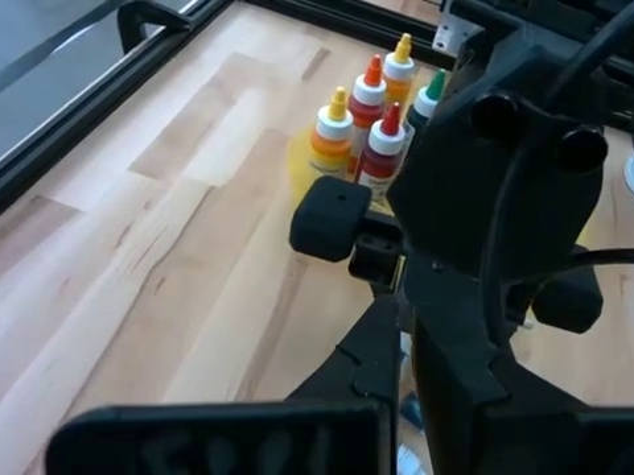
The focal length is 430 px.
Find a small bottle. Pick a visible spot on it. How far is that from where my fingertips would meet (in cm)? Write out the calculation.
Where the fingertips would meet: at (410, 316), depth ≈ 11.0 cm
Small bottle: at (333, 129), depth ≈ 33.2 cm
Ahead = object depth - fingertip depth = 33.2 - 11.0 = 22.2 cm
Right of the fingertips ≈ -3.9 cm
Down from the fingertips ≈ -10.6 cm
Straight-line distance = √(ahead² + right² + down²) = √(22.2² + (-3.9)² + (-10.6)²) = 24.9 cm
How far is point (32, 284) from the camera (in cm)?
30.7
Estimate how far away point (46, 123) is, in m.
0.377
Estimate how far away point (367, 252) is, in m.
0.260
